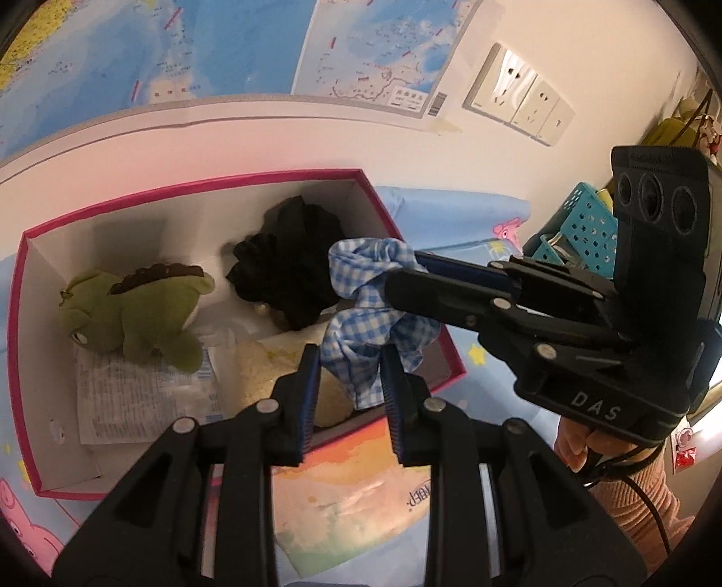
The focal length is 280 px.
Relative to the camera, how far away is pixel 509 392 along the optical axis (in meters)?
0.27

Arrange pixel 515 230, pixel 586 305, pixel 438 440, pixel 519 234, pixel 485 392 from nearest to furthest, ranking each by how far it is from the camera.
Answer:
pixel 438 440 < pixel 586 305 < pixel 485 392 < pixel 515 230 < pixel 519 234

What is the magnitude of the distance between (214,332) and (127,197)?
12.6 cm

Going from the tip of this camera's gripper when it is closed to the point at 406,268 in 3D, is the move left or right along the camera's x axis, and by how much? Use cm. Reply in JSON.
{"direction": "right", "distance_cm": 2.3}

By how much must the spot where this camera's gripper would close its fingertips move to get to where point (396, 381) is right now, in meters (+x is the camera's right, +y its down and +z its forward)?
(0.017, 0.000, -0.038)

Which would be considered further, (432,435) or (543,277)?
(543,277)

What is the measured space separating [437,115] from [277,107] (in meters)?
0.16

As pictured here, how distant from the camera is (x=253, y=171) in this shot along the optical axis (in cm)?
21.6

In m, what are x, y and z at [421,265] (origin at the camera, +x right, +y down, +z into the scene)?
(0.034, -0.009, 0.129)

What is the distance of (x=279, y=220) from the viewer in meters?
0.20

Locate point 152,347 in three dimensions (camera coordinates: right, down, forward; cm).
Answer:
(-13.9, 4.5, 15.5)

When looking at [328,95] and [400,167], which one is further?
[400,167]

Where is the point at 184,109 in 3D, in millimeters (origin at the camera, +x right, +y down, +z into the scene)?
(-115, -121, 139)

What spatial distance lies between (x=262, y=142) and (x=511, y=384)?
35.7 centimetres

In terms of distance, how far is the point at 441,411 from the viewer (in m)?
0.07

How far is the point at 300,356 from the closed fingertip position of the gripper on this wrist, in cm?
7.7

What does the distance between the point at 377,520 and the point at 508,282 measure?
15.7cm

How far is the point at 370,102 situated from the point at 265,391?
0.23 metres

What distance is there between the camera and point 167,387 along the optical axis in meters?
0.16

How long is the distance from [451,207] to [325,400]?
28.8cm

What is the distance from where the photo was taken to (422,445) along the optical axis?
6.8cm

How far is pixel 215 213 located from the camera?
0.19 meters

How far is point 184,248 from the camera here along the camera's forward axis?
20.1 cm

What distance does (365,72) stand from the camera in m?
0.17

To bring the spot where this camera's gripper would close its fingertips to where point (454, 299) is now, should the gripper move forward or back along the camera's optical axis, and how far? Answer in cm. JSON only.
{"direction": "back", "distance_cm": 2.9}

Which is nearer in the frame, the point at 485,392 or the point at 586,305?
the point at 586,305

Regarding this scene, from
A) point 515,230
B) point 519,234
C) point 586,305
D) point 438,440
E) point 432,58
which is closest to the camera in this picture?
point 438,440
